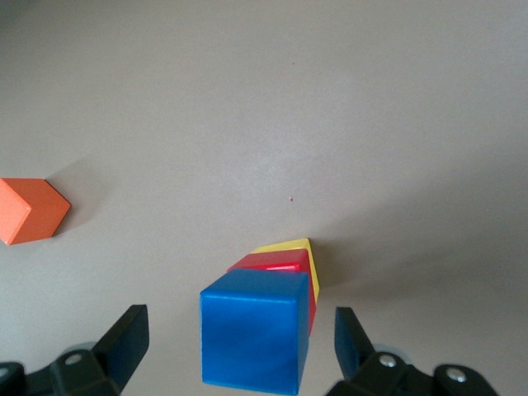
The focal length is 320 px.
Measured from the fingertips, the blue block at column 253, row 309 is 1.4 cm away.
